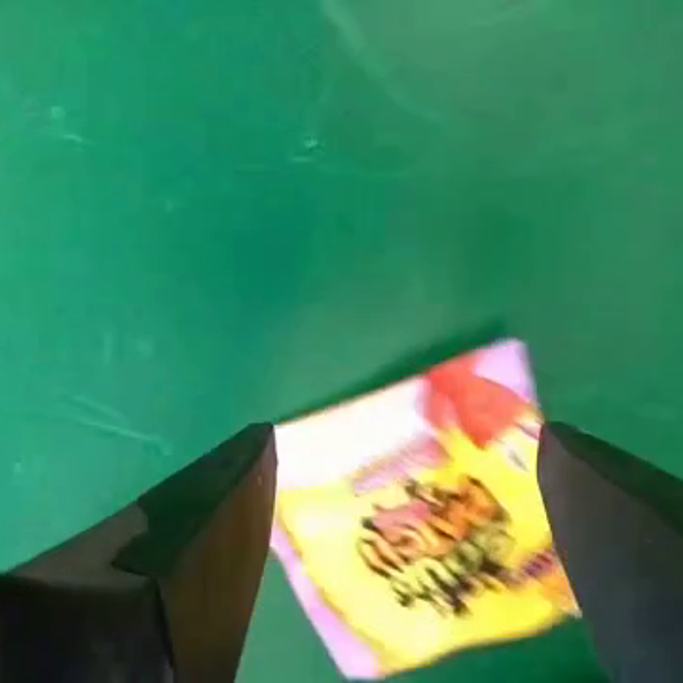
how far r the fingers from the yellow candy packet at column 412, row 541 2.5 in
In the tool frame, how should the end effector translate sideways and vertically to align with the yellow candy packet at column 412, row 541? 0.2 in to the right, then 1.9 in down
